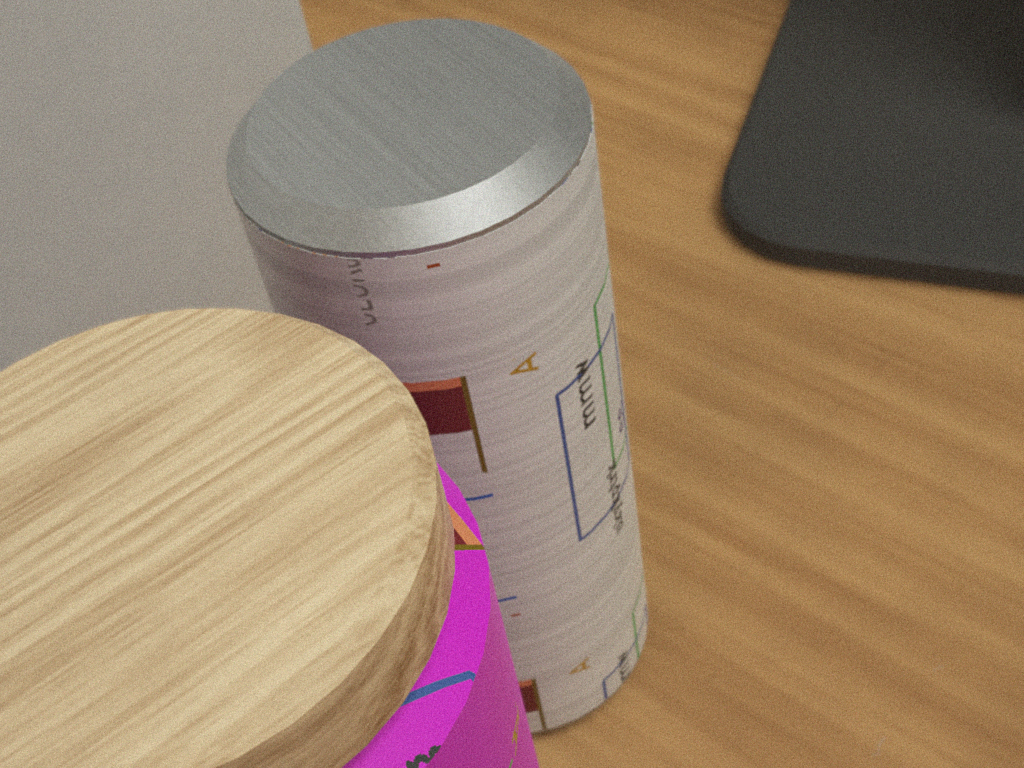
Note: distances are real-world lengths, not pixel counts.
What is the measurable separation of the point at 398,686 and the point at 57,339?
214mm

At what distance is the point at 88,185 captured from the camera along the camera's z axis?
0.30 m

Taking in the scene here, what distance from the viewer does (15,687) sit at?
0.12 metres

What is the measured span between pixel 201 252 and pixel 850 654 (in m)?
0.17

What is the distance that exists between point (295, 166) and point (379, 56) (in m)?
0.03

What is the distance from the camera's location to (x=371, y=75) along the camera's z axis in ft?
0.65

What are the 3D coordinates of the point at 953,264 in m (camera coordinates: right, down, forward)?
(0.108, -0.029, 0.334)

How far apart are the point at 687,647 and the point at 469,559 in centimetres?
14.4

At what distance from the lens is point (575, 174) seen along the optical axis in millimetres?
185

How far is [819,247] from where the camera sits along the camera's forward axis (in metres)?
0.34

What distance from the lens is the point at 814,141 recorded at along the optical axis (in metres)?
0.37

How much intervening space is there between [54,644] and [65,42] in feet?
0.61

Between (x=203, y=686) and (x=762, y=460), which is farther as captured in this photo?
(x=762, y=460)

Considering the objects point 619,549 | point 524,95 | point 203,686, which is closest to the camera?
point 203,686

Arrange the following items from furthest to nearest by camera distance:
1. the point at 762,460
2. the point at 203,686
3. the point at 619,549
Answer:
the point at 762,460 → the point at 619,549 → the point at 203,686

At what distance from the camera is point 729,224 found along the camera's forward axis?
36.2 centimetres

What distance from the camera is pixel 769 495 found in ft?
1.00

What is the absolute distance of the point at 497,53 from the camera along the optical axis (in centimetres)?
19.8

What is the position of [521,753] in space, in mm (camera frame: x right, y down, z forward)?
(1, 44, 162)

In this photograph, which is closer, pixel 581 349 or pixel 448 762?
pixel 448 762

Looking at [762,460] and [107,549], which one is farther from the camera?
[762,460]

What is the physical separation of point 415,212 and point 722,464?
0.15 metres

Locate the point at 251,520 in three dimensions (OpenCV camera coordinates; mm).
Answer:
(-25, 13, 130)
